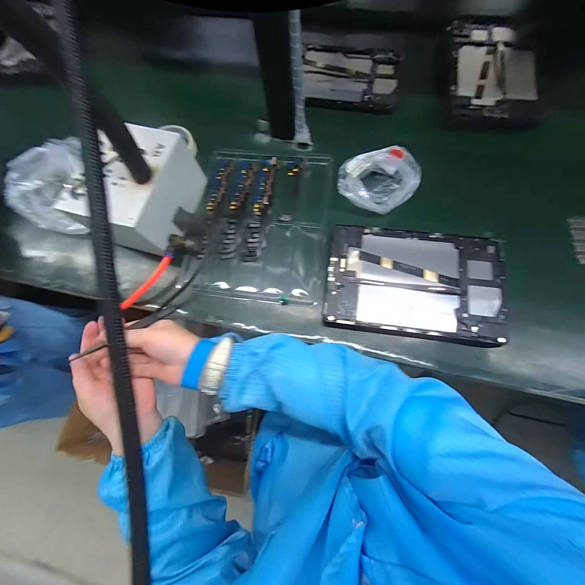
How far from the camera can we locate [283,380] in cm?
28.5

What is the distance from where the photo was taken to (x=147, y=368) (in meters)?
0.311

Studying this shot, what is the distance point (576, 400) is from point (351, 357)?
12.30 inches

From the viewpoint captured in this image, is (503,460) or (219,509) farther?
(219,509)

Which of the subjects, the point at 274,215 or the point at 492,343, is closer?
the point at 492,343

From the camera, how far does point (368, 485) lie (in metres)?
0.262

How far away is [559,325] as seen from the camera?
0.792 meters

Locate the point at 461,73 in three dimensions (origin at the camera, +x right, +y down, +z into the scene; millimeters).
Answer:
(306, -397, 471)

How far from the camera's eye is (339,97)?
0.484 m

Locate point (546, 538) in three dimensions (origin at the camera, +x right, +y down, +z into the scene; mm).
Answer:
(148, 143, 151)

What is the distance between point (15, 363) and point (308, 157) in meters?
0.674

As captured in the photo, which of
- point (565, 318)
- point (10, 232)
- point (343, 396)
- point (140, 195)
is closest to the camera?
point (343, 396)

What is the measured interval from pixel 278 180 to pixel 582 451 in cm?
93.2

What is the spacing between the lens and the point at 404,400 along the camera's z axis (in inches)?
10.32

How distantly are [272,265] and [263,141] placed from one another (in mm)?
247

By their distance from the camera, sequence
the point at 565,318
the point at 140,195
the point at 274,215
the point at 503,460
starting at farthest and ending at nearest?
the point at 565,318 > the point at 274,215 > the point at 140,195 > the point at 503,460

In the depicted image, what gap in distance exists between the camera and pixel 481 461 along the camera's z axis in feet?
0.660

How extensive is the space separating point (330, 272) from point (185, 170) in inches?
10.88

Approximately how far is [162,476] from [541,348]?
1.170m

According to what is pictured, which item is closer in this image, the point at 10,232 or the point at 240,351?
the point at 240,351

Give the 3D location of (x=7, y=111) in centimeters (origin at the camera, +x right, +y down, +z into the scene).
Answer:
(-59.9, -38.2, 54.5)

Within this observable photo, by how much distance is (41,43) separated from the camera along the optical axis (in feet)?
0.696

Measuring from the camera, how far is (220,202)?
45.7 centimetres
